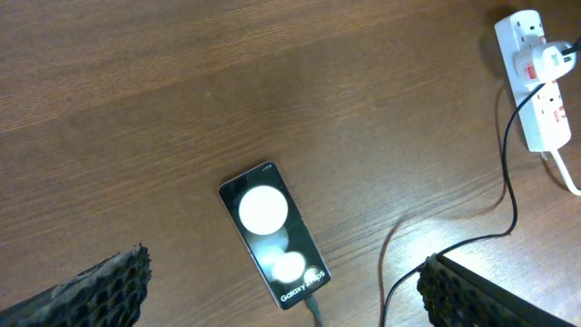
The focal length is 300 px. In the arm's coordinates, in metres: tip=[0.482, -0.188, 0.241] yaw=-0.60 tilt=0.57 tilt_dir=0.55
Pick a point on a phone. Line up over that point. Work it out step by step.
Phone: pixel (255, 194)
Where the gripper would land: (234, 206)
Error right in the image ≈ 0.023 m
Error up in the image ≈ 0.013 m
Image right, in the arm's axes = (cos(yaw), sin(yaw)) = (cos(-0.60), sin(-0.60)) = (0.825, -0.565)
Image up, in the arm's axes = (-sin(yaw), cos(yaw)) = (0.565, 0.825)
Move = error right * image right + error up * image up = 0.023 * (0.825, -0.565) + 0.013 * (0.565, 0.825) = (0.026, -0.002) m
New position = tip + move = (0.482, -0.188) + (0.026, -0.002) = (0.508, -0.190) m
Length of the move = sqrt(0.026^2 + (-0.002)^2) = 0.026 m
Lined up already (within 0.02 m)? 0.026 >= 0.02, so no
